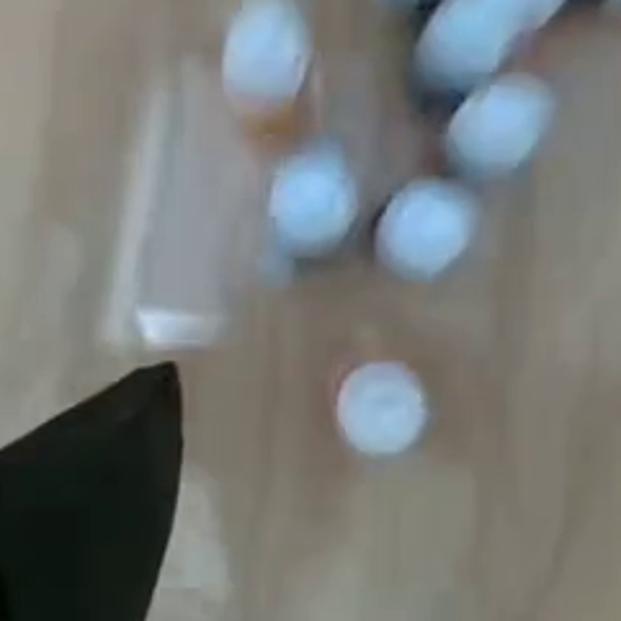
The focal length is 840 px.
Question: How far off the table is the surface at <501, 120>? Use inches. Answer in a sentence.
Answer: It's 1.6 inches up.

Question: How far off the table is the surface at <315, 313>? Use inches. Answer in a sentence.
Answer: It's 0.0 inches up.

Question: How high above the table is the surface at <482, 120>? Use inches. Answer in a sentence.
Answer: Its height is 1.5 inches.

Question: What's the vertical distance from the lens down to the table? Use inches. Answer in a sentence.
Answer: The camera is at 7.8 inches.

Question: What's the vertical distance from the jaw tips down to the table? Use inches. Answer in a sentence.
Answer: The tips are 3.5 inches up.

